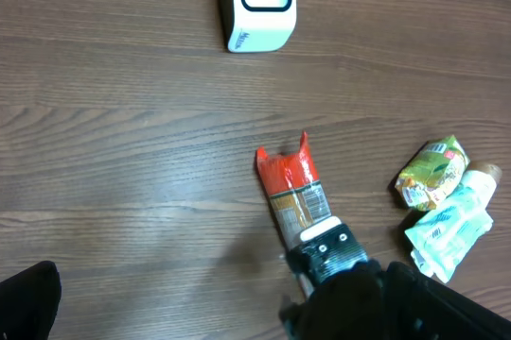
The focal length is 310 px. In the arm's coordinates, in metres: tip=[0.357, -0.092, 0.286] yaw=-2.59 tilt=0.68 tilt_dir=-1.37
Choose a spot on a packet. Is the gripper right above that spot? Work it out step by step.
Packet: at (291, 184)
Going straight down, the gripper lands at: (149, 239)
Gap right in the image ≈ 0.165 m
Gap up in the image ≈ 0.069 m
Image right, in the arm's axes = (cos(yaw), sin(yaw)) = (cos(-2.59), sin(-2.59)) = (-0.852, -0.524)
Image up, in the arm's axes = (-sin(yaw), cos(yaw)) = (0.524, -0.852)
Move = gap right · image right + gap up · image up = 0.165 · (-0.852, -0.524) + 0.069 · (0.524, -0.852) = (-0.104, -0.145) m
Target = tip + move = (0.357, -0.092) + (-0.104, -0.145) = (0.253, -0.237) m
Distance to move = √((-0.104)² + (-0.145)²) = 0.178 m
Lined up (within 0.02 m)? 0.178 ≥ 0.02, so no
